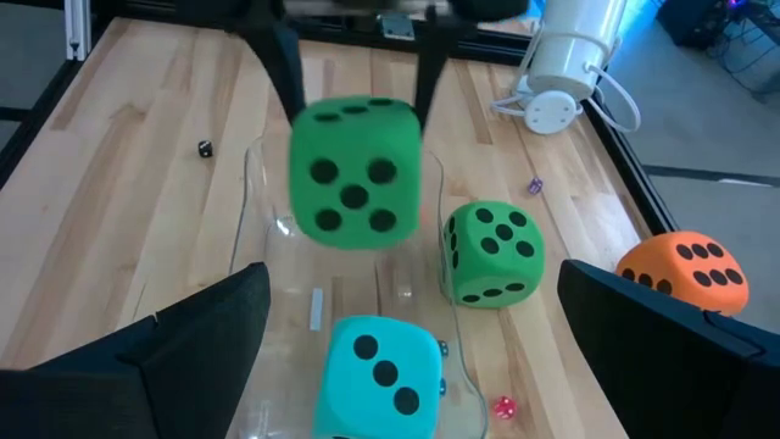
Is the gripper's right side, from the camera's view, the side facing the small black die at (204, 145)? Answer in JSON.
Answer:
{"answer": "no"}
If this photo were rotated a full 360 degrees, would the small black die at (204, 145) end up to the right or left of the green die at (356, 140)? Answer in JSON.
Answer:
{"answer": "left"}
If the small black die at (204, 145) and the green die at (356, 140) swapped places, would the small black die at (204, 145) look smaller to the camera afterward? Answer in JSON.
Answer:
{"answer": "no"}
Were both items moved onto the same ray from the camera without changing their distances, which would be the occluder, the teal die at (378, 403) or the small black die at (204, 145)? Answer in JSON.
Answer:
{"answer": "the teal die"}
